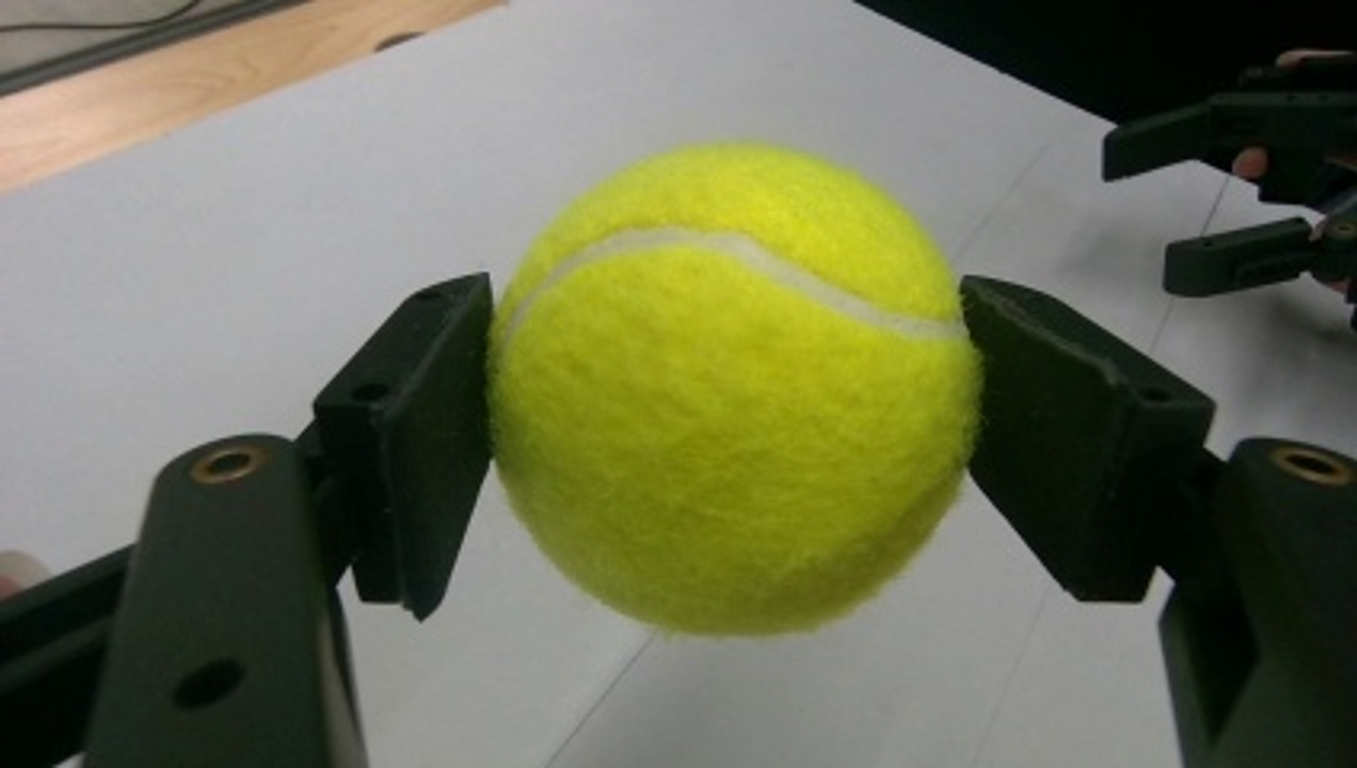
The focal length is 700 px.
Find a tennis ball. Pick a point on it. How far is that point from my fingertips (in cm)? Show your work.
Where the fingertips would meet: at (708, 354), depth: about 10.8 cm
Tennis ball: at (737, 360), depth: about 7.8 cm
Forward = object depth - fingertip depth = 7.8 - 10.8 = -3.0 cm
Right of the fingertips: about 0.2 cm
Down from the fingertips: about 0.2 cm
Total distance = sqrt(forward^2 + right^2 + down^2) = sqrt((-3.0)^2 + 0.2^2 + 0.2^2) = 3.0 cm
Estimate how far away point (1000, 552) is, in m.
0.237
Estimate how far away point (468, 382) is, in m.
0.094
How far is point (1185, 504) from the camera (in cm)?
7.4
